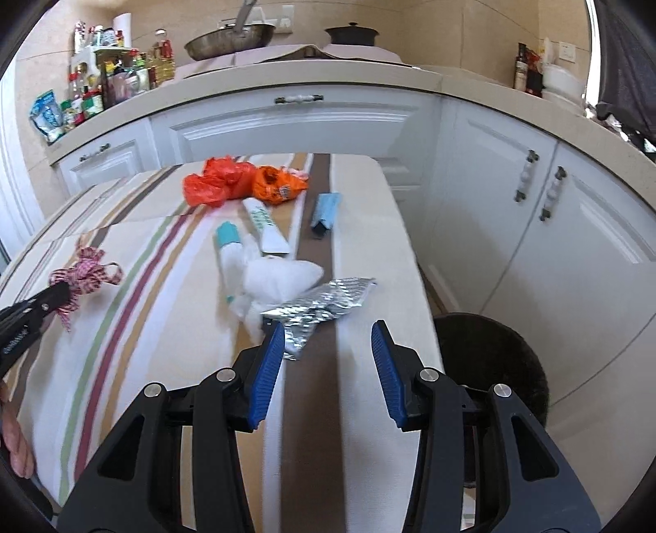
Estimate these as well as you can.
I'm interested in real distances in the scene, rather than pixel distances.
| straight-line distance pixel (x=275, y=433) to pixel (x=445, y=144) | 77.9 cm |
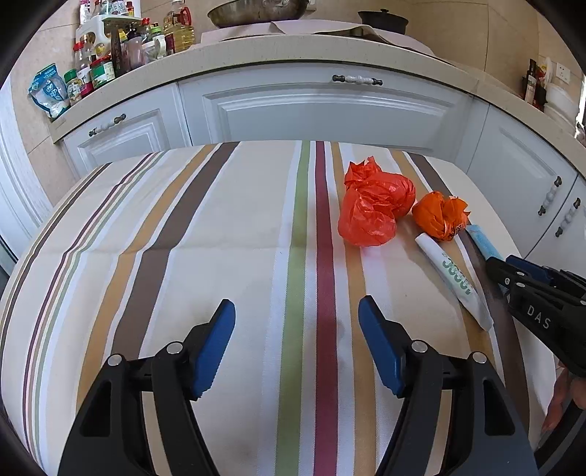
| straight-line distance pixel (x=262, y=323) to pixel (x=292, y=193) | 13.1 cm |
